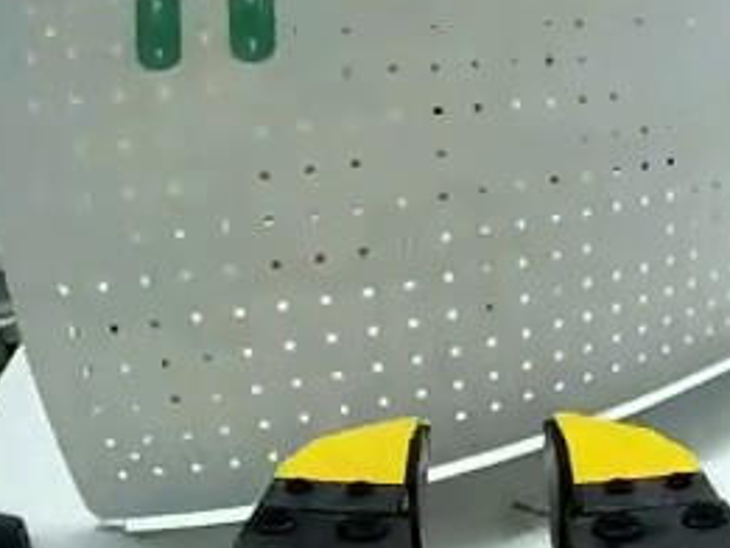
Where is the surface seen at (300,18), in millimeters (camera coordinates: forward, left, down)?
(298, 38, -135)

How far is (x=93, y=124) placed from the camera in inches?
11.47

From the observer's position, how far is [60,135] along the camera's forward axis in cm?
28.9

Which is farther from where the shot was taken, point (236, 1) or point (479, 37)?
point (479, 37)

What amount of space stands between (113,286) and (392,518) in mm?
280

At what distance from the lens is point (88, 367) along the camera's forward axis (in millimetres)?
331

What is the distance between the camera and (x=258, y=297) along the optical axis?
0.341m

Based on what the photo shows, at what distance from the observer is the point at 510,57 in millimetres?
330

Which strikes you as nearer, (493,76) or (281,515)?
(281,515)

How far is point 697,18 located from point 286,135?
0.306 metres

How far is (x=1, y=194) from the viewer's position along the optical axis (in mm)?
290

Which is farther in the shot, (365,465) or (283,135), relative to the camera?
(283,135)

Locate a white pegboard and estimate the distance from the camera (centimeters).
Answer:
(420,211), 34.7 centimeters

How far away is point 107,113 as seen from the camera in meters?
0.291

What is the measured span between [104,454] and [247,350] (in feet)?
0.413

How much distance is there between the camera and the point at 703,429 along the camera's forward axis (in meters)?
0.394

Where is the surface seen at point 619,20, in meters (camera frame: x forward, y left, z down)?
(0.339, -0.167, -0.165)

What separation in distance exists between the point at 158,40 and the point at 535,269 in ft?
0.885
